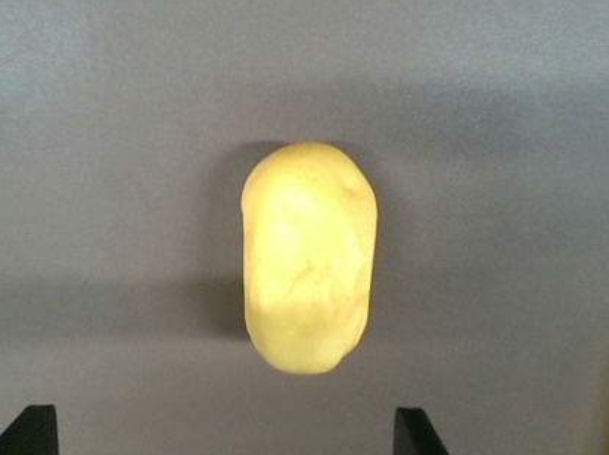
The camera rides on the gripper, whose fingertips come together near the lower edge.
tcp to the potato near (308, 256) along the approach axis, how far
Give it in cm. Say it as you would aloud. Five centimetres
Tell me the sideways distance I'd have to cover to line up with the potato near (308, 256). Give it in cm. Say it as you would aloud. Right three centimetres
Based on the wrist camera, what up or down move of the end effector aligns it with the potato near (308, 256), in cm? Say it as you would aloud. Up five centimetres
